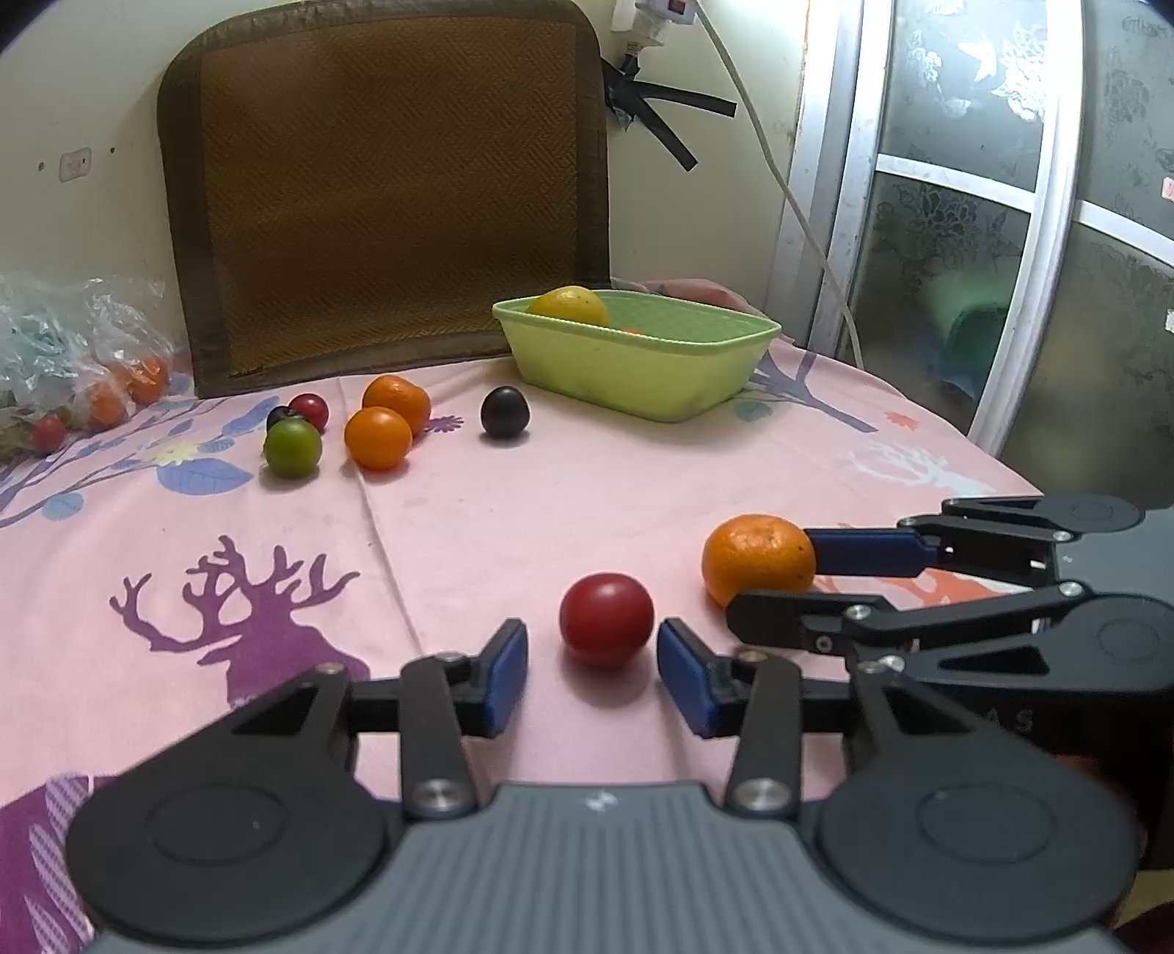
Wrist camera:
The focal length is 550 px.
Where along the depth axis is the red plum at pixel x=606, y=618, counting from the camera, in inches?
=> 5.8 inches
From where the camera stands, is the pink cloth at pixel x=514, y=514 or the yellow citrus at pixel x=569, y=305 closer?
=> the pink cloth
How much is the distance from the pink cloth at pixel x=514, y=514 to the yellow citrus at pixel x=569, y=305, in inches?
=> 7.3 inches
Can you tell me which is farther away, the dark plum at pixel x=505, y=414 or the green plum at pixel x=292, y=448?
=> the dark plum
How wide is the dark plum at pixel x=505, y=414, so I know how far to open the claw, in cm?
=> 2.7 centimetres
